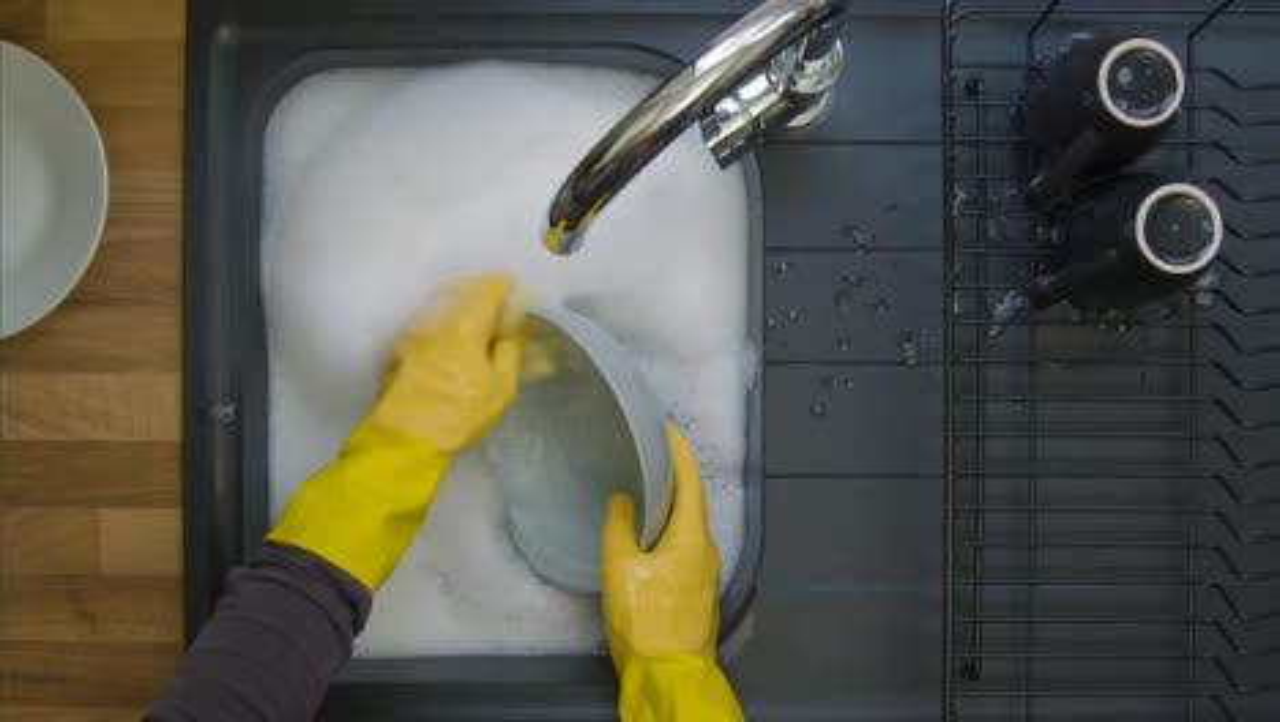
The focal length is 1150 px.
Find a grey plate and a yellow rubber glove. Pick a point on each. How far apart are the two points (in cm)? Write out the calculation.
Grey plate: at (581, 449), depth ≈ 82.3 cm
Yellow rubber glove: at (411, 433), depth ≈ 77.7 cm
Gap in the image plane ≈ 11.3 cm
Depth gap = 82.3 − 77.7 = 4.6 cm
Straight-line distance = √(gap in the image plane² + depth gap²) = √(11.3² + 4.6²) = 12.2 cm
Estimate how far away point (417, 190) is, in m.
0.815
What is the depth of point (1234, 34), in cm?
79.8
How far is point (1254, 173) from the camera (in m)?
0.793
